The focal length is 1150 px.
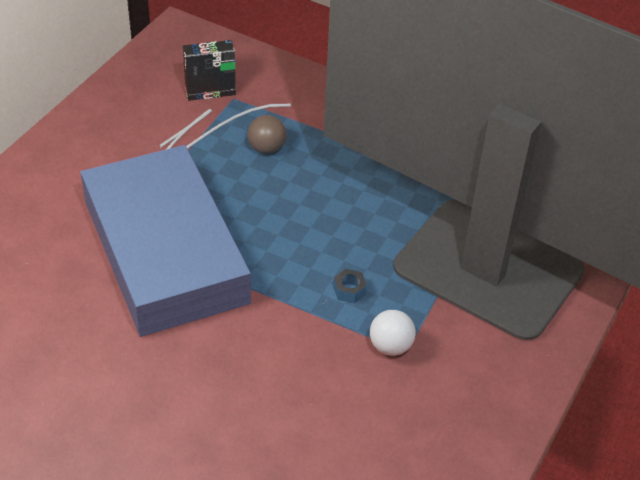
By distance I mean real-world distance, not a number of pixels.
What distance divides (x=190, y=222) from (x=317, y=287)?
0.187 m

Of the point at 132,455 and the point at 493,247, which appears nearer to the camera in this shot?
the point at 132,455

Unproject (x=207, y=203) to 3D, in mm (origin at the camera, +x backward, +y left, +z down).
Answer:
(-1534, 150, -49)

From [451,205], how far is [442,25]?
1.145ft

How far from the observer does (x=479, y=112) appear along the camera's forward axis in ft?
4.548

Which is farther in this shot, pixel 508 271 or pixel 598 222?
pixel 508 271

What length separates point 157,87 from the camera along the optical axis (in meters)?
1.789

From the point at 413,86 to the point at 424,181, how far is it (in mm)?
148

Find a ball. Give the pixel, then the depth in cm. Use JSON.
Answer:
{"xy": [392, 332], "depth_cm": 140.9}

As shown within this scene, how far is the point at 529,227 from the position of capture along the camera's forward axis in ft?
4.774

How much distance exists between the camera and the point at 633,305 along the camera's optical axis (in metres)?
2.762

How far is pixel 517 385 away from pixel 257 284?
0.361 m

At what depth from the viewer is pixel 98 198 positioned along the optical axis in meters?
1.533

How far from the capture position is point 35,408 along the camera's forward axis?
1376 millimetres

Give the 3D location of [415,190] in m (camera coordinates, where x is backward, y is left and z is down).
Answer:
(-1.652, -0.137, -0.071)

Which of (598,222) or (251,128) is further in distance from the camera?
(251,128)

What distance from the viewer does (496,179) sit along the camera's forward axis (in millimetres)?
1400

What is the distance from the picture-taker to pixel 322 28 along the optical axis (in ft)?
11.374
